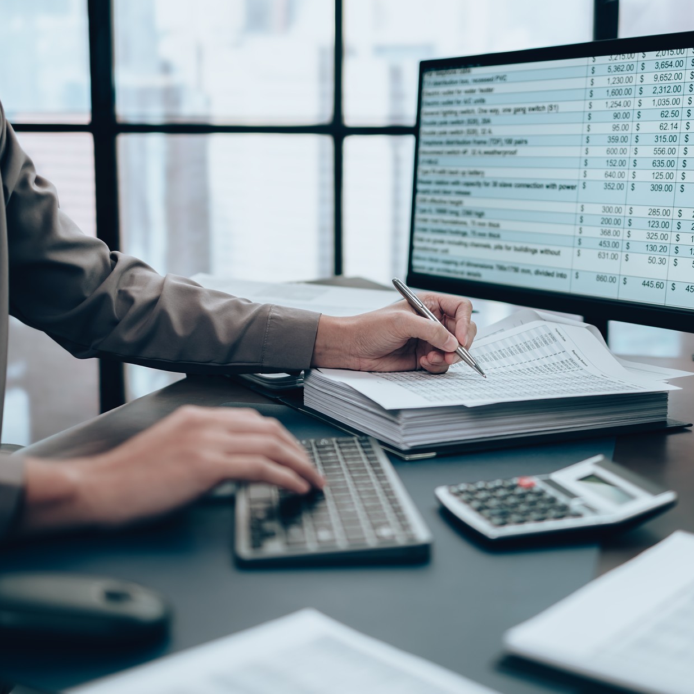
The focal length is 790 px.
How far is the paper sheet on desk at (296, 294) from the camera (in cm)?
134.7
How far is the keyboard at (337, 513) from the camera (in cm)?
60.2
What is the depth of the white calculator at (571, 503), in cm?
63.6
